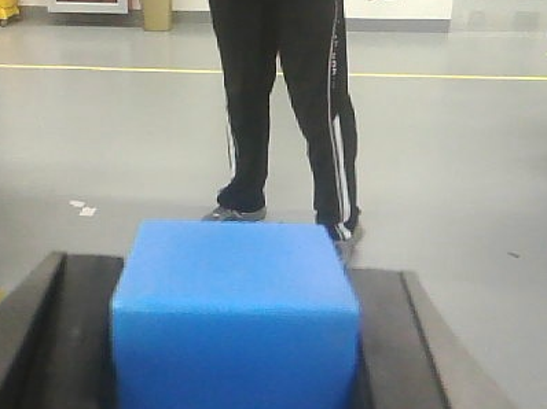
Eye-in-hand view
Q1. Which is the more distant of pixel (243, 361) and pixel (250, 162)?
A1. Of pixel (243, 361) and pixel (250, 162), the one farther from the camera is pixel (250, 162).

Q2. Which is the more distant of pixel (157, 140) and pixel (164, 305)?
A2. Of pixel (157, 140) and pixel (164, 305), the one farther from the camera is pixel (157, 140).

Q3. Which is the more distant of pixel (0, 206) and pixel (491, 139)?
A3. Of pixel (0, 206) and pixel (491, 139), the one farther from the camera is pixel (491, 139).

